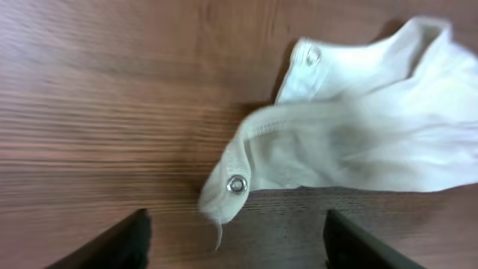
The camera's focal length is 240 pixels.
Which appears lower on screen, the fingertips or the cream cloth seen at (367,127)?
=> the fingertips
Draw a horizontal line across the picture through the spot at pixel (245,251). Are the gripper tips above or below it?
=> above
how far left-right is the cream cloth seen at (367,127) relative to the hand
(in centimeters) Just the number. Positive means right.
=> +9.0
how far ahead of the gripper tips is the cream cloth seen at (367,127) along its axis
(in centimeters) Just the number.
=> 8.4
